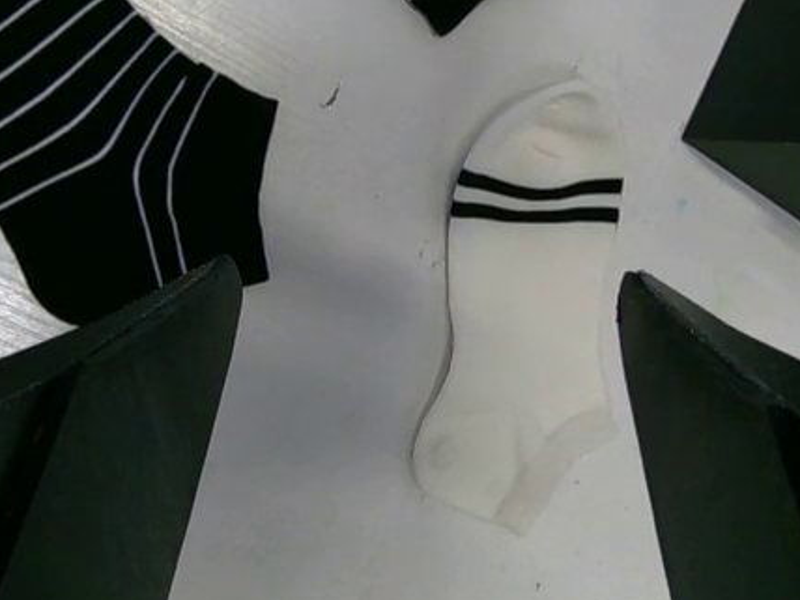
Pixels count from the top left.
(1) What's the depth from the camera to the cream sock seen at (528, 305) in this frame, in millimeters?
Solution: 317 millimeters
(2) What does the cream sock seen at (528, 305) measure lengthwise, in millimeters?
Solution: 192 millimeters
